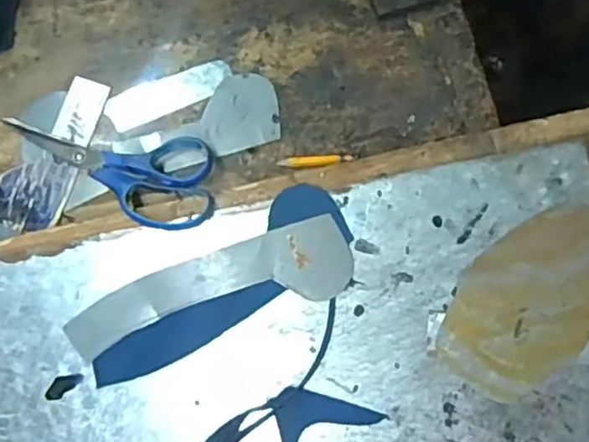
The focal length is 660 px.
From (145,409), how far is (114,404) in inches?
0.87

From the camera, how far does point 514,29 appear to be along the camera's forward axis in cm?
145.9

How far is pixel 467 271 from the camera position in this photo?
464 millimetres

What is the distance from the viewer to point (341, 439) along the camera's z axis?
1.516 feet

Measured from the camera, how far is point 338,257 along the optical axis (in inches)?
18.43

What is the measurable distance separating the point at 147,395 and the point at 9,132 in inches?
8.92

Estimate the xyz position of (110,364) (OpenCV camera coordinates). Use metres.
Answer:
(-0.130, 0.101, 0.466)

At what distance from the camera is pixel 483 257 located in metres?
0.464

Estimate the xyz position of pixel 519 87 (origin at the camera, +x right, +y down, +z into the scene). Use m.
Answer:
(0.493, -0.293, 1.449)

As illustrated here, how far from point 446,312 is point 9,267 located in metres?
0.311

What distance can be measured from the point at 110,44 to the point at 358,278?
264mm

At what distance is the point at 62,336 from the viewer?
46.7cm

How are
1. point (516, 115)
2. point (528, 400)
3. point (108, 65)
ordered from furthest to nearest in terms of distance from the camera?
point (516, 115) > point (108, 65) > point (528, 400)

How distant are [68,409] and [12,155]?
19.6cm

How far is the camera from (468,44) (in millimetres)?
514

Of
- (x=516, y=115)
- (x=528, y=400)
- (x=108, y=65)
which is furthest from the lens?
(x=516, y=115)

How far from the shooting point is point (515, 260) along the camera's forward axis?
462 millimetres

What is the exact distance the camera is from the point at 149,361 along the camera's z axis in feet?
1.527

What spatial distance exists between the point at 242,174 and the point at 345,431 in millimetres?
201

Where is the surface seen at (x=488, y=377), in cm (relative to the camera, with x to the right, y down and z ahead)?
(13.3, 10.7, 46.1)

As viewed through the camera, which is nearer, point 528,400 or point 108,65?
point 528,400

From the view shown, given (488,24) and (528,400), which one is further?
(488,24)

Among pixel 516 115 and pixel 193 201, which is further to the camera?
pixel 516 115
